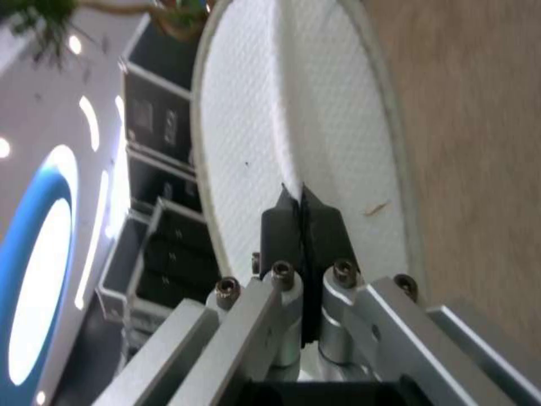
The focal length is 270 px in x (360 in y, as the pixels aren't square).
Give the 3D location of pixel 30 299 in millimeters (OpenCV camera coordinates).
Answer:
(-3554, 1090, 3988)

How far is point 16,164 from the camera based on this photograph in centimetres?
344.4

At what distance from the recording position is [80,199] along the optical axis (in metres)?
4.705

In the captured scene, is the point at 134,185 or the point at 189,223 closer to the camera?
the point at 189,223

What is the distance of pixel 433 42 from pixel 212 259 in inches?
46.63

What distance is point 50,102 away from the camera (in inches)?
148.58

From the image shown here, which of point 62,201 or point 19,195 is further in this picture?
point 62,201

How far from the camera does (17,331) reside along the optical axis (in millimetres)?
3906

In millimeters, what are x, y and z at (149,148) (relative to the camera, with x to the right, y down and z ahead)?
(-1148, -373, 2564)

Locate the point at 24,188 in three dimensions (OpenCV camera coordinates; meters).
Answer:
(-3.292, -0.125, 3.611)

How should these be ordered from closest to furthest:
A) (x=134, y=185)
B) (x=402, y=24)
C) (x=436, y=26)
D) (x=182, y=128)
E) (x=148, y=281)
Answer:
(x=436, y=26), (x=402, y=24), (x=148, y=281), (x=182, y=128), (x=134, y=185)

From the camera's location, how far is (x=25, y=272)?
3859 mm

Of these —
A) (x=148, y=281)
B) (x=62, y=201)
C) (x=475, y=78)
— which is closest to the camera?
(x=475, y=78)

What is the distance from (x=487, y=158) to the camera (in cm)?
51.3

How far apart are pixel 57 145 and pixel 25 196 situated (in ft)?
2.369

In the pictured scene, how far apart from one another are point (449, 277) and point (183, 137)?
229.3 cm

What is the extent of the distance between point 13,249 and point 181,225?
11.997ft

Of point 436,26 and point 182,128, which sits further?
point 182,128

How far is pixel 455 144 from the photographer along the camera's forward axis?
1.933ft

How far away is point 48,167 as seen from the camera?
394.0 cm

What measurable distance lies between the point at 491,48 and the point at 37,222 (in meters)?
5.103

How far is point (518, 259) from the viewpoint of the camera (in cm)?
43.1

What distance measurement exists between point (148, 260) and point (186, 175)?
1.445 meters
